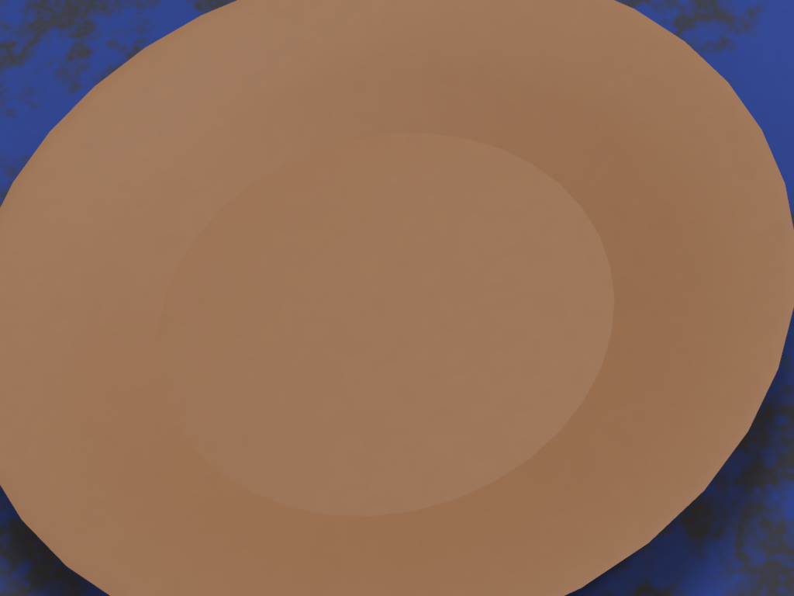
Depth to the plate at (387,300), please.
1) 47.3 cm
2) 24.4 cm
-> 1
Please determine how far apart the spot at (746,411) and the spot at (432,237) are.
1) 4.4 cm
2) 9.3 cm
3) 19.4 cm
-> 2
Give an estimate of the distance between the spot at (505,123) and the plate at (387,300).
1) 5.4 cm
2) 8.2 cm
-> 1
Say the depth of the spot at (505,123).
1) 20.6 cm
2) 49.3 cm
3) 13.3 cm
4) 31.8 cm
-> 2
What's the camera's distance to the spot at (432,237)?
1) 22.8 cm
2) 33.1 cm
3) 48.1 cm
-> 3
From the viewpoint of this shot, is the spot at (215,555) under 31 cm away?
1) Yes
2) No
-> 2
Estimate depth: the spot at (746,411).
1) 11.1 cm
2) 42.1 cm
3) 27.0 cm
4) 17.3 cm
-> 2
